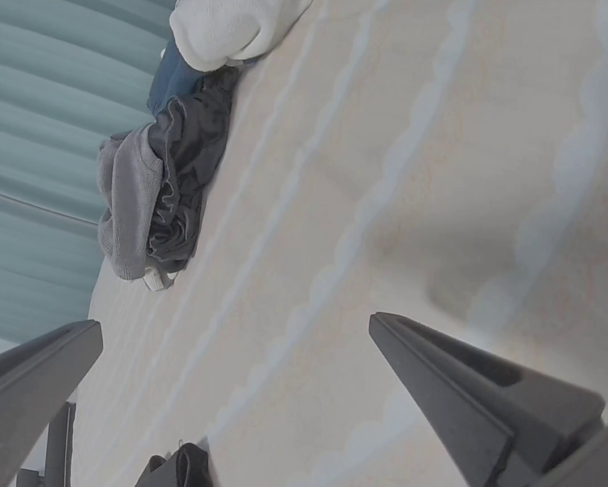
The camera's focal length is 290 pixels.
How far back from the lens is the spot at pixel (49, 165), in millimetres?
Its depth is about 1193 millimetres.
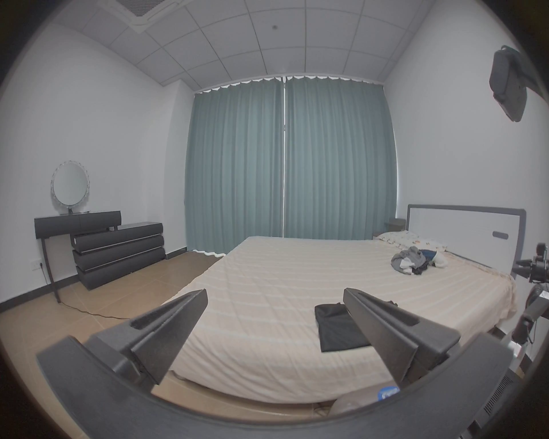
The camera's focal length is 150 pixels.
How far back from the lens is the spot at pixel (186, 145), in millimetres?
Its depth is about 2154 millimetres.
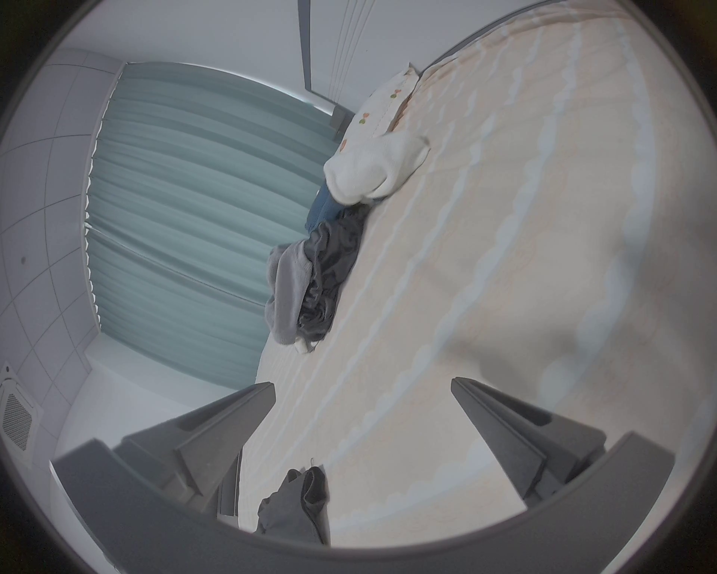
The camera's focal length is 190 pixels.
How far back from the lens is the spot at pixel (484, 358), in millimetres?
Its depth is about 98 millimetres.
